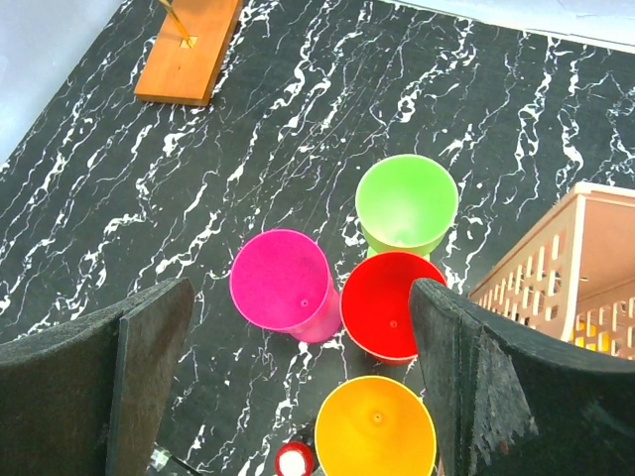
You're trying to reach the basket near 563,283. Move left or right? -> Right
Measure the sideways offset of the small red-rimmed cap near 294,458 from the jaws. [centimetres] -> 1.4 centimetres to the left
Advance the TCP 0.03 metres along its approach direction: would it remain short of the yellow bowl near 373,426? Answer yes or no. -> No
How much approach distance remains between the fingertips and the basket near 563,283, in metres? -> Around 0.020 metres
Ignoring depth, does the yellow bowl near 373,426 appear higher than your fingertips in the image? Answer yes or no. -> No
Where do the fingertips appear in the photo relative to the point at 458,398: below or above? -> Above
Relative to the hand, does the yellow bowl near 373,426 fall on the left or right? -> Right
